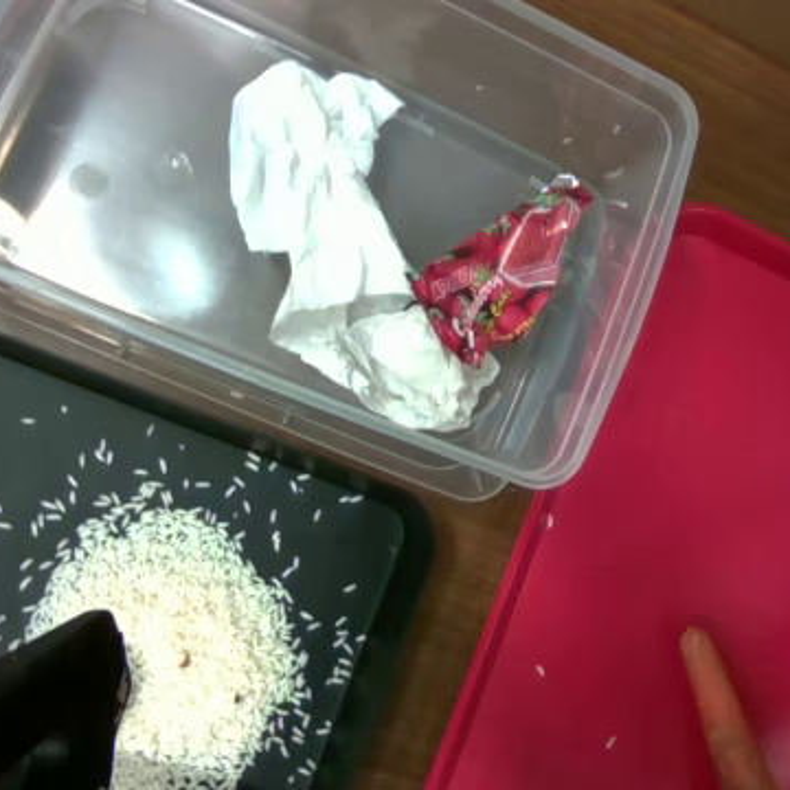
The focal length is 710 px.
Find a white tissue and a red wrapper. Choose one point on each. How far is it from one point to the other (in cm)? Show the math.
White tissue: pixel (308, 121), depth ≈ 33.4 cm
Red wrapper: pixel (483, 288), depth ≈ 35.4 cm
Gap in the image plane ≈ 11.2 cm
Depth gap = 35.4 − 33.4 = 2.0 cm
Straight-line distance = √(gap in the image plane² + depth gap²) = √(11.2² + 2.0²) = 11.4 cm
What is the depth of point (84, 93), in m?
0.350
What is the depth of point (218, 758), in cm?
33.2
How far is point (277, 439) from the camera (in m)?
0.353
